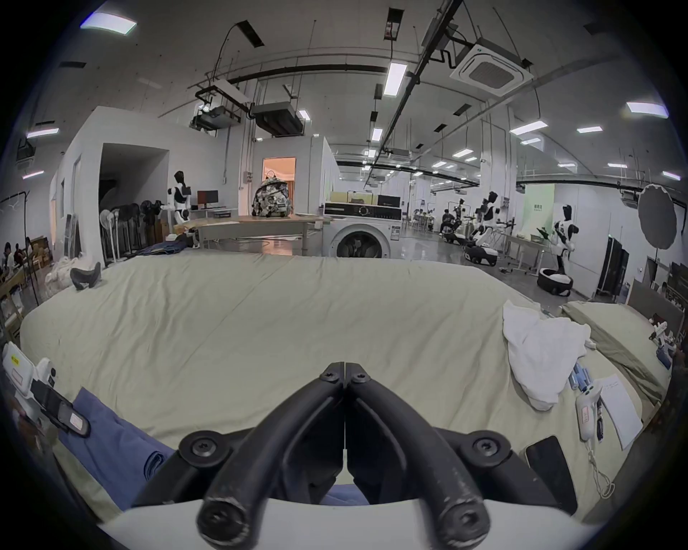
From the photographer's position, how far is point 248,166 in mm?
5439

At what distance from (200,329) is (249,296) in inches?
7.21

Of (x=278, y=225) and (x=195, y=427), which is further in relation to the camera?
(x=278, y=225)

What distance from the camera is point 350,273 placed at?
758 millimetres

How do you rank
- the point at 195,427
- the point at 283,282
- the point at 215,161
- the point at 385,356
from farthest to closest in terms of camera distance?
1. the point at 215,161
2. the point at 283,282
3. the point at 385,356
4. the point at 195,427

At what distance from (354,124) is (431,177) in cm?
367.1

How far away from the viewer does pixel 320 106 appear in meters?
5.820

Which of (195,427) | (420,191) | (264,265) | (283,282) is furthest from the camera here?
(420,191)

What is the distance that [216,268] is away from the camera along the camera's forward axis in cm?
71.8

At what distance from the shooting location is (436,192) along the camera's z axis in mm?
6831

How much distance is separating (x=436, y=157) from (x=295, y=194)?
5810 mm

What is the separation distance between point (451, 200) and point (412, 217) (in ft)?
5.411

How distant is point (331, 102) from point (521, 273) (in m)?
8.012

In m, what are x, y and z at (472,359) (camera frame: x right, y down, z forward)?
(0.253, 0.166, 0.327)

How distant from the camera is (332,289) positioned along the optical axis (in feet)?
2.023

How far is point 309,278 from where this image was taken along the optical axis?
68.7cm

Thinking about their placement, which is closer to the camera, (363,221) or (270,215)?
(270,215)

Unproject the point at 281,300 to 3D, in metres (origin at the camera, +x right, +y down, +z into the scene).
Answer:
(-0.168, 0.068, 0.527)

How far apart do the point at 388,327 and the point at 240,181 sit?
6.496m

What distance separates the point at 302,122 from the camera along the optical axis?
542.1 cm

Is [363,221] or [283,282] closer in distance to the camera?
[283,282]

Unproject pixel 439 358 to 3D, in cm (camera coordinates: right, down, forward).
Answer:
(18.2, 15.8, 33.9)

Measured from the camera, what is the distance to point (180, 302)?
0.446 m
